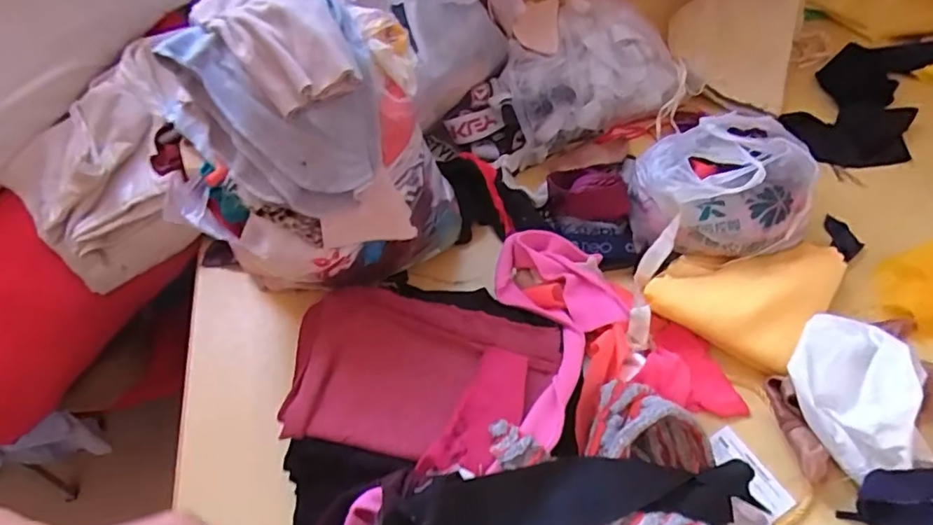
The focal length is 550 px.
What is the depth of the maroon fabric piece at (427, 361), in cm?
57.7
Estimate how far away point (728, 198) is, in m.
0.663
